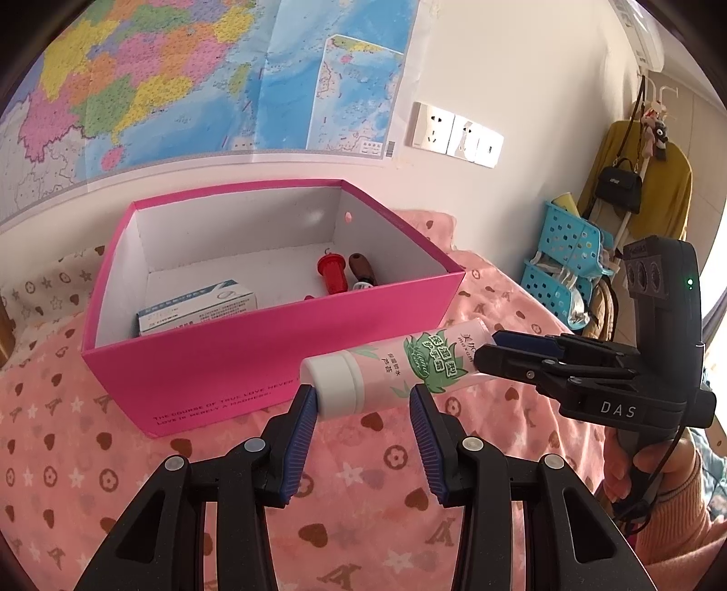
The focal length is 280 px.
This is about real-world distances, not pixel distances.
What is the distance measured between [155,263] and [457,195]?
1.845ft

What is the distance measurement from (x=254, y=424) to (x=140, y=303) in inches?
7.60

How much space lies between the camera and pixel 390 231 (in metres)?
0.310

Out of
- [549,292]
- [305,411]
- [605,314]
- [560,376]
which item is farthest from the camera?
[605,314]

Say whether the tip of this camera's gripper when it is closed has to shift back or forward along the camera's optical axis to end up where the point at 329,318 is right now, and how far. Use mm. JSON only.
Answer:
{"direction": "forward", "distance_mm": 49}

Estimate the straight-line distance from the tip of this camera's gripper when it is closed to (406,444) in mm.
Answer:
112

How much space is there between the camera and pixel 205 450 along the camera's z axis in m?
0.171

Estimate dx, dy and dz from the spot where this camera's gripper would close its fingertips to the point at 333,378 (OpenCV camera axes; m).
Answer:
(-0.014, -0.008, -0.007)

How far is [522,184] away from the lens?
1.968ft

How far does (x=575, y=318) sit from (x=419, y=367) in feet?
2.988

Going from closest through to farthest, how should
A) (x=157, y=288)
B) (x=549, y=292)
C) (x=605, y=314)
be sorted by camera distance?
(x=157, y=288) < (x=549, y=292) < (x=605, y=314)

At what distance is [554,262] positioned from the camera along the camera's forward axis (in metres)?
0.754

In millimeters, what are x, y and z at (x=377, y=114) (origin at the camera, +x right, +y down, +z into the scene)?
(19, -312, 343)

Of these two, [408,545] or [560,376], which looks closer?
[560,376]

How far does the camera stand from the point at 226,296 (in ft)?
0.796

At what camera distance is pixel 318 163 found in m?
0.360

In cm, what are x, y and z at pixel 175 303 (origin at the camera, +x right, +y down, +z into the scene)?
(-19.0, -1.7, 23.4)

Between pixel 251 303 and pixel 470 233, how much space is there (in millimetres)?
560

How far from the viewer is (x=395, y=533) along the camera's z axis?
0.153 m

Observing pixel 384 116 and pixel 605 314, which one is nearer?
pixel 384 116

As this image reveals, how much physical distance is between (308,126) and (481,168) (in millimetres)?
387

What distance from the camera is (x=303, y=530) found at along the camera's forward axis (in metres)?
0.145

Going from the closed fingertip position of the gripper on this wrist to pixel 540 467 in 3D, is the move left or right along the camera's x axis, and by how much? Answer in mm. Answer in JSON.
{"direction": "right", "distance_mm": 53}

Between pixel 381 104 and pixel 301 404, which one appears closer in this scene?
pixel 301 404

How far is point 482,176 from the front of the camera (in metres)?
0.521

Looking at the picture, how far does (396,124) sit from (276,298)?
0.332 meters

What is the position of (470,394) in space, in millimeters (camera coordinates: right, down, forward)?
(107, 76, 262)
